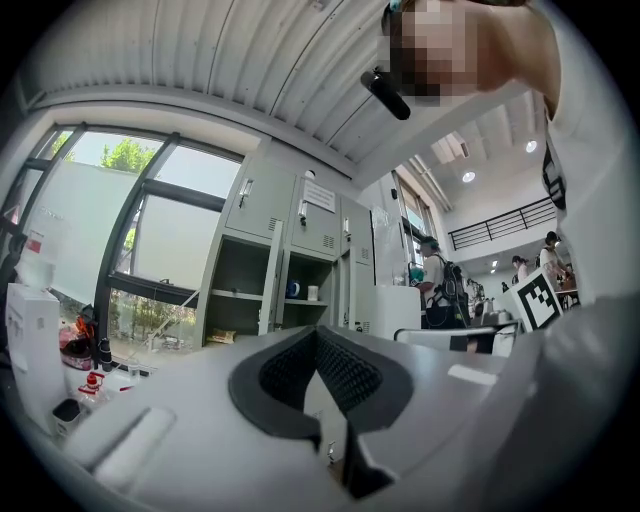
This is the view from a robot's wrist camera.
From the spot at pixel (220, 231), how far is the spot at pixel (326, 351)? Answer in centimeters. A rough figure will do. It's about 58 cm.
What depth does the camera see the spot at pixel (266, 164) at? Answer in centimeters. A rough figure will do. The spot at pixel (266, 164) sits about 69 cm away.
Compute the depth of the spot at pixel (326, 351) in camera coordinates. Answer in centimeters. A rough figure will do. I'd estimate 9 cm.
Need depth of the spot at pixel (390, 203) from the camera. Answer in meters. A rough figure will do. Roughly 2.53 m.
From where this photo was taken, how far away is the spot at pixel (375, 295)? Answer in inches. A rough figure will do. That's 36 in.
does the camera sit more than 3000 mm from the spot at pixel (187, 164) Nope
